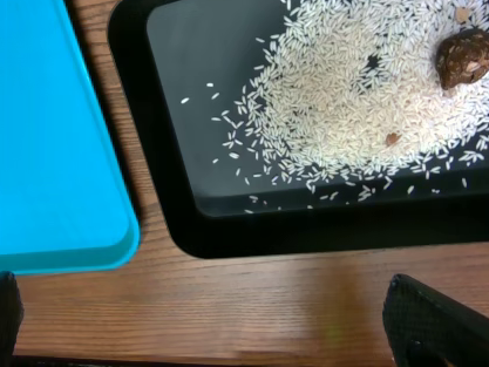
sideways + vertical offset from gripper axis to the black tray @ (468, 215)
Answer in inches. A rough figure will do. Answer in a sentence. The sideways and vertical offset from the gripper's axis to the black tray @ (468, 215) is 7 in right and 3 in down.
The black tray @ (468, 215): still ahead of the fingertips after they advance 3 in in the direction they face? yep
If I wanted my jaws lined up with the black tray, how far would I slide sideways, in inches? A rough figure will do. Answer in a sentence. The TCP must translate sideways to align with the black tray, by 7 in right.
